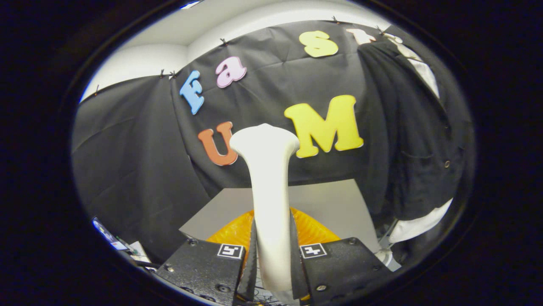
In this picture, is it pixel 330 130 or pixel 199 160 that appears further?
pixel 199 160

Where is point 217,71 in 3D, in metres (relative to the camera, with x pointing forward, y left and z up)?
(0.613, 0.350, 0.580)

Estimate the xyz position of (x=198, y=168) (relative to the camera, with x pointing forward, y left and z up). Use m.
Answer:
(0.886, 0.566, -0.112)

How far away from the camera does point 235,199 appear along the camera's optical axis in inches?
16.44

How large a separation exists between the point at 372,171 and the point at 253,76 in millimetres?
869

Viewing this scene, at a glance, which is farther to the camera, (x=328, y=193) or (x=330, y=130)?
(x=330, y=130)

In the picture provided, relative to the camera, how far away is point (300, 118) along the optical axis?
0.629 m

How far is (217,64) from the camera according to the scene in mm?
602

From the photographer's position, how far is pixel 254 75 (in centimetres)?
59.3

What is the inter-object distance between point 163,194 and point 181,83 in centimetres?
93.8

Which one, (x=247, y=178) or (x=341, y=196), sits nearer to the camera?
(x=341, y=196)

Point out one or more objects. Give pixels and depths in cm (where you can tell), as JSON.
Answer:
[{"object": "orange ribbed dish", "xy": [314, 231], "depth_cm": 8.4}, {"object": "dark shirt", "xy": [413, 127]}, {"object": "grey table", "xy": [330, 199], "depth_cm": 31.3}, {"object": "white garment steamer", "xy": [268, 182]}]

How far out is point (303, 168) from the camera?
0.720 meters

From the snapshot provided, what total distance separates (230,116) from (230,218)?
60.5cm

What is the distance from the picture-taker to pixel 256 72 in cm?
58.4

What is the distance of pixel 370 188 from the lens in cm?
62.8

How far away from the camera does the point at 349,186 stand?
1.148ft

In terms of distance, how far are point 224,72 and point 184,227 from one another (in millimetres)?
865
